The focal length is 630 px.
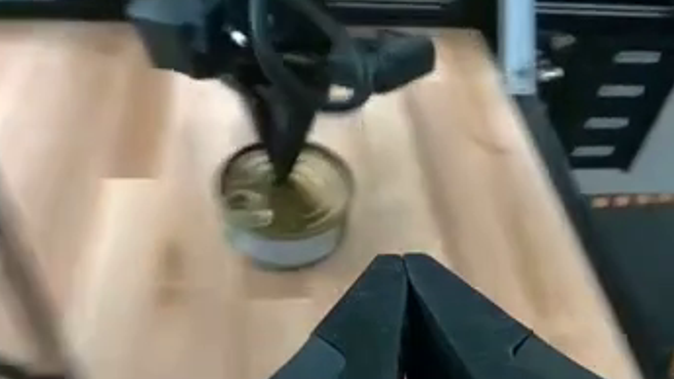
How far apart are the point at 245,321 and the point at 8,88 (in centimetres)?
29.4

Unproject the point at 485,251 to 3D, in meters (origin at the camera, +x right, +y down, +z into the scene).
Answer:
(0.098, 0.040, 0.416)

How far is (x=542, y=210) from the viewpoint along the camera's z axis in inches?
17.54

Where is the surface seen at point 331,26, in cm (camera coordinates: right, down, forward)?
(-0.3, -8.4, 32.6)

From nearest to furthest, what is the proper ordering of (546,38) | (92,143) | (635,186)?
1. (92,143)
2. (546,38)
3. (635,186)

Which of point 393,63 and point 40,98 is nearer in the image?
point 393,63

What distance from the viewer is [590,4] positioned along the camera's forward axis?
62.8 centimetres

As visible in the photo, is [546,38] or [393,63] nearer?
[393,63]

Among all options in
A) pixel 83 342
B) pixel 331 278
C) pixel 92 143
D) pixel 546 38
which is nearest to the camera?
pixel 83 342

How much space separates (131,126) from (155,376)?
21.5cm

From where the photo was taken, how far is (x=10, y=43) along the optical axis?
1.799 feet

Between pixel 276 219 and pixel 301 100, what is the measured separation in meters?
0.08

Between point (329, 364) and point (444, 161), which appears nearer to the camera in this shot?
point (329, 364)

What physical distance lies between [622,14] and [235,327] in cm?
49.6

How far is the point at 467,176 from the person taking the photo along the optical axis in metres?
0.47

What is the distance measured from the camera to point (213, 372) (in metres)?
0.34

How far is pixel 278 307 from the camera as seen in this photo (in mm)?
376

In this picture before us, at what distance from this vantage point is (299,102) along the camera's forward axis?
1.115 feet

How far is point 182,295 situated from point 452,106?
0.27 meters

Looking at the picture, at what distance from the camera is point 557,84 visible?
2.170 feet

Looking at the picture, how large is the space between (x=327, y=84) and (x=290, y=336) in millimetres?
144

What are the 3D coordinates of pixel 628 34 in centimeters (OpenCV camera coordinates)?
(29.5, -15.7, 62.9)

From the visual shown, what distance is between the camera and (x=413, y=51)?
32.0 centimetres
